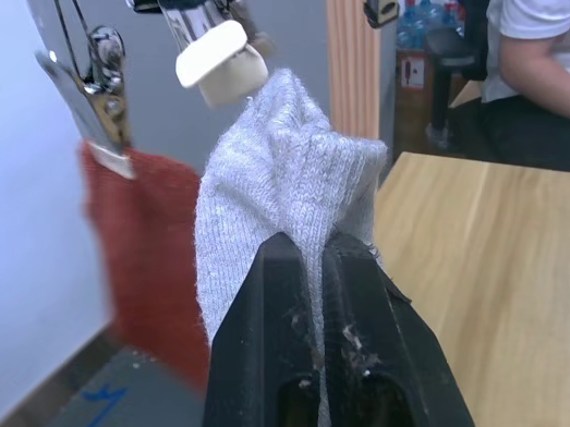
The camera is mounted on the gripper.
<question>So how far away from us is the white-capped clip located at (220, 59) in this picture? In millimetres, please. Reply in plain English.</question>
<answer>The depth of the white-capped clip located at (220, 59) is 141 millimeters.</answer>
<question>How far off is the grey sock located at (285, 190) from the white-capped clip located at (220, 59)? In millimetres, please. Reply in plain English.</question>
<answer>As the crow flies, the white-capped clip located at (220, 59) to the grey sock located at (285, 190) is 69 millimeters.</answer>
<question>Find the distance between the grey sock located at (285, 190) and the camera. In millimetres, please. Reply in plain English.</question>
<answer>The image puts the grey sock located at (285, 190) at a depth of 95 millimeters.</answer>
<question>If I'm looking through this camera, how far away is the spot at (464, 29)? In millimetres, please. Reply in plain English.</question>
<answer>In camera coordinates, the spot at (464, 29) has a depth of 920 millimeters.</answer>
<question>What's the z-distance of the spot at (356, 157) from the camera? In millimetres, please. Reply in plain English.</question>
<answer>The spot at (356, 157) appears at a camera distance of 89 millimeters.</answer>
